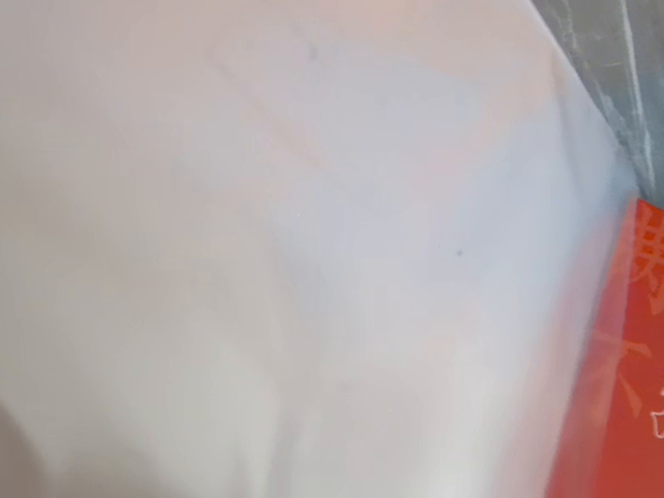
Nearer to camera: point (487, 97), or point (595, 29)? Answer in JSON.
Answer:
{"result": "point (487, 97)"}
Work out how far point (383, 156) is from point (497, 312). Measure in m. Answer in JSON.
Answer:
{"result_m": 0.057}
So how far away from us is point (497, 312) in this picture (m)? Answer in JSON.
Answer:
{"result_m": 0.175}
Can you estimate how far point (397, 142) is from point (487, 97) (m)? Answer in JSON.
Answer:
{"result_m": 0.044}
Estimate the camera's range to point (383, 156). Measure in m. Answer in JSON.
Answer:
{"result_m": 0.148}
